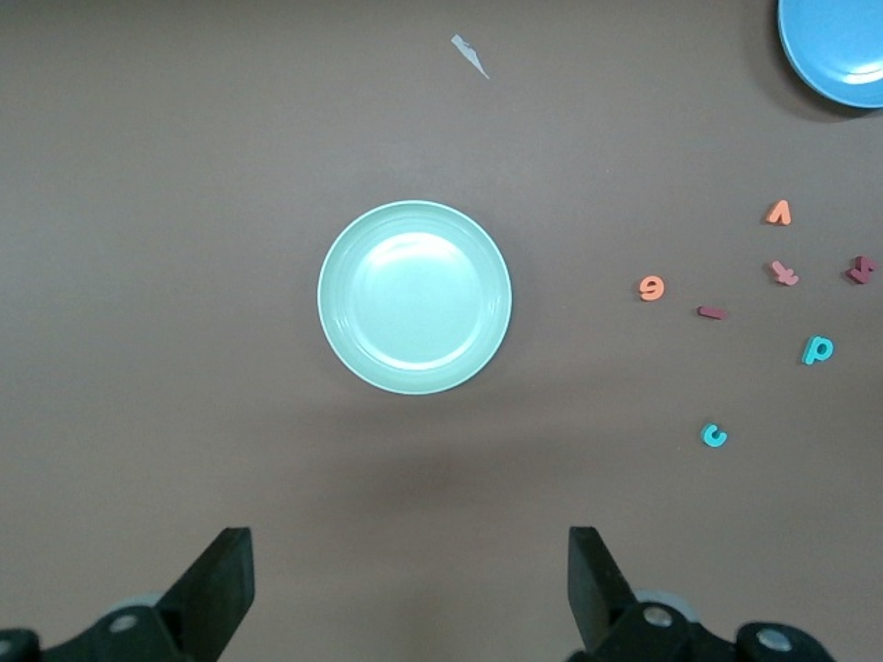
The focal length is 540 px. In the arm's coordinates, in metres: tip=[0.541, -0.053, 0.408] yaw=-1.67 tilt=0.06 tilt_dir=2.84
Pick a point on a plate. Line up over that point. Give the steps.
Plate: pixel (415, 288)
Where the gripper would land: (440, 340)
Gap right in the image ≈ -0.026 m
Gap up in the image ≈ 0.055 m
Image right, in the arm's axes = (cos(yaw), sin(yaw)) = (cos(-1.67), sin(-1.67)) = (-0.099, -0.995)
Image up, in the arm's axes = (-sin(yaw), cos(yaw)) = (0.995, -0.099)
Move = gap right * image right + gap up * image up = -0.026 * (-0.099, -0.995) + 0.055 * (0.995, -0.099) = (0.057, 0.020) m
New position = tip + move = (0.541, -0.053) + (0.057, 0.020) = (0.598, -0.033) m
Distance to move = sqrt(0.057^2 + 0.020^2) = 0.060 m
Lined up to begin with (within 0.02 m)? 0.060 >= 0.02, so no
